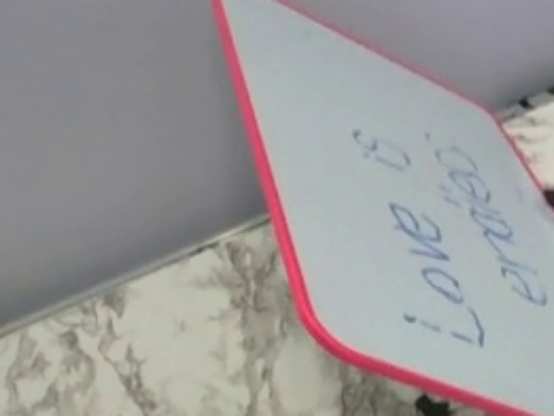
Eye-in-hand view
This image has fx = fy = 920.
The straight-line distance between the surface at x=56, y=141 and the pink-framed whiteboard seen at x=459, y=240 is 39.5 cm.
The z-distance from the camera to the pink-framed whiteboard seen at x=459, y=240 is 59.5 cm.
The estimated distance from the surface at x=291, y=117 to the surface at x=293, y=406 is 23.2 cm.
